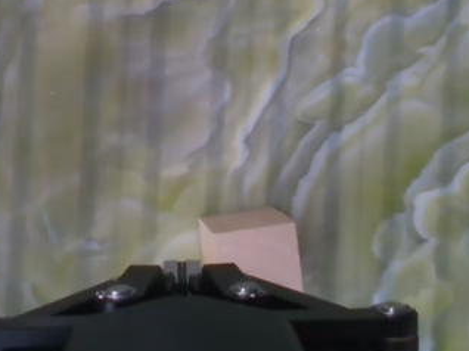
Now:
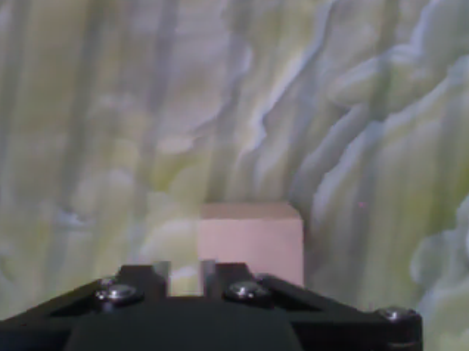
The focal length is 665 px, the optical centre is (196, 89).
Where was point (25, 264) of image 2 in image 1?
[55, 289]
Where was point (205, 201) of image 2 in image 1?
[205, 215]
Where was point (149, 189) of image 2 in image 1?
[157, 211]
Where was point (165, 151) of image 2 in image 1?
[167, 176]
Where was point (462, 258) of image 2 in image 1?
[412, 234]
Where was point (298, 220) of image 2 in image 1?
[291, 224]
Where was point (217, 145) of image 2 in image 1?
[209, 166]
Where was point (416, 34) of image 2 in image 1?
[361, 57]
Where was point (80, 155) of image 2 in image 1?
[93, 188]
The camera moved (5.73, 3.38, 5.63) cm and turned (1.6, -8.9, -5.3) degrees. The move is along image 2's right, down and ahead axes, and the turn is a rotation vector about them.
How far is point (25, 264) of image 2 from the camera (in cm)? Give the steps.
Same point in image 1: (55, 289)
Lens distortion: small
Corrected for the turn = (55, 289) rotated by (-1.6, 8.9, 5.3) degrees = (141, 296)
Parallax in x = 141 − 25 = 116 px
Pixels from centre = 141 − 196 = -55 px
Depth = (focal length × move right − pixels from centre × move ahead) / parallax = (665 × 5.73 − (-55) × 5.63) / 116 = (3810.45 − (-309.65)) / 116 = 4120.1 / 116 = 35.5 cm
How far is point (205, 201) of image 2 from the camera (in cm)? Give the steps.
Same point in image 1: (205, 215)
Lens distortion: small
Corrected for the turn = (205, 215) rotated by (-1.6, 8.9, 5.3) degrees = (297, 241)
Parallax in x = 297 − 205 = 92 px
Pixels from centre = 297 − 196 = 101 px
Depth = (focal length × move right − pixels from centre × move ahead) / parallax = (665 × 5.73 − 101 × 5.63) / 92 = (3810.45 − 568.63) / 92 = 3241.82 / 92 = 35.2 cm
